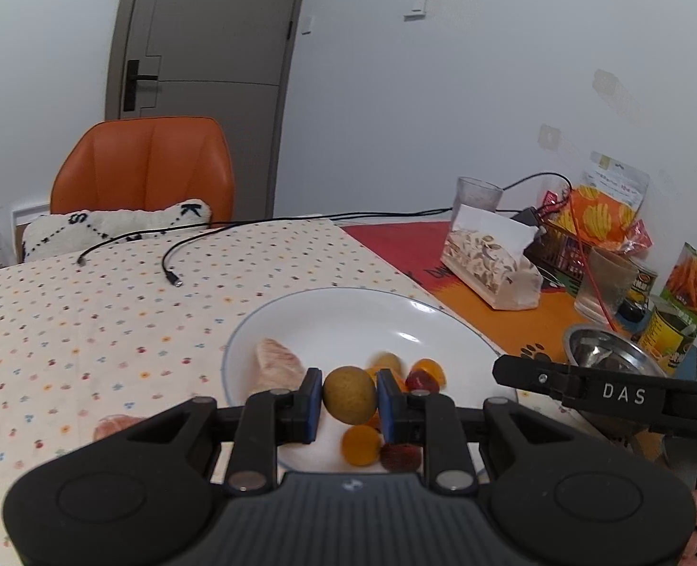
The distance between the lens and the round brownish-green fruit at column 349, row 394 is 0.127 m.
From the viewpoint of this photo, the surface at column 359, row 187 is 1.263 m away.
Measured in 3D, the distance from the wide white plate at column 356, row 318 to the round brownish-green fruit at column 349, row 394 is 0.184 m.
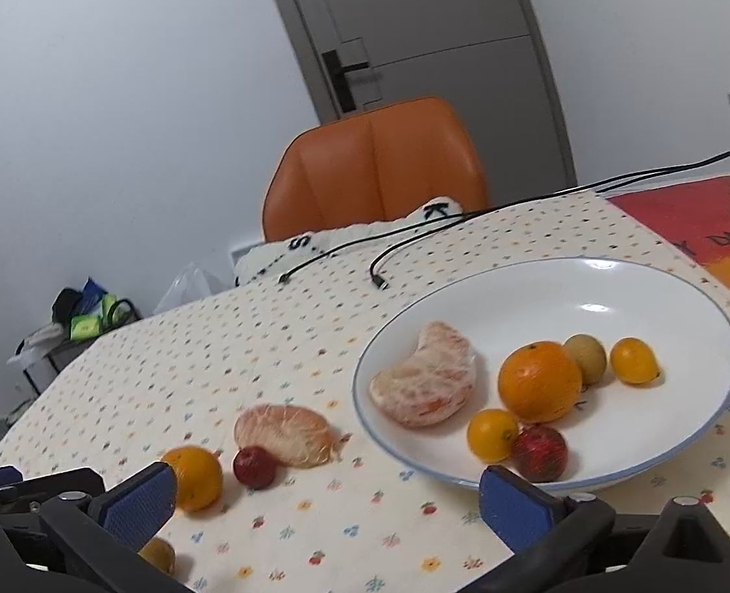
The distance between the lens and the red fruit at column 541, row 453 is 0.185 m.
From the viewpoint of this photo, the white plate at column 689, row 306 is 0.230 m away.
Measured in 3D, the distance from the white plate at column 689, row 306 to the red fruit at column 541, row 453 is 0.134 m.
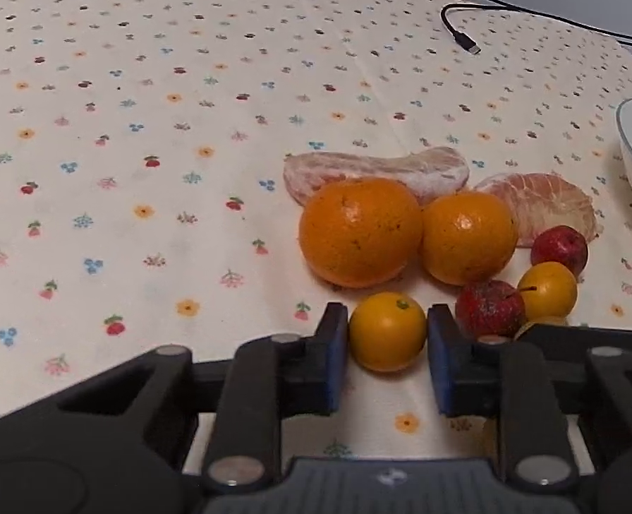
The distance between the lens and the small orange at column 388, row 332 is 0.157 m.
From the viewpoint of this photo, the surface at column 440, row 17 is 0.442 m away.
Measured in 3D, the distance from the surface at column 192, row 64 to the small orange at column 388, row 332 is 0.210 m.
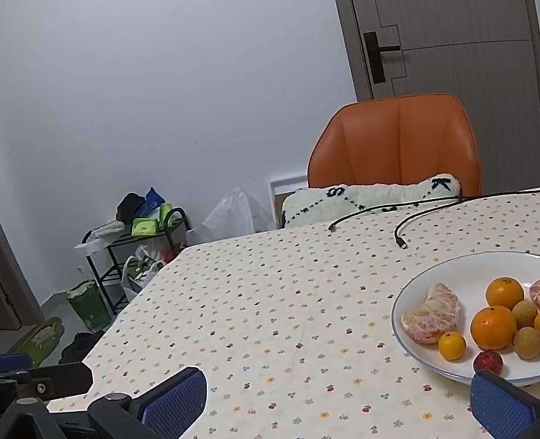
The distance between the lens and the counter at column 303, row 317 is 0.477 m.
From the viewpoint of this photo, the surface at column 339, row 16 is 1.670 m away.
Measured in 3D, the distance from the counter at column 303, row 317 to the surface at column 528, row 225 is 0.361 m.
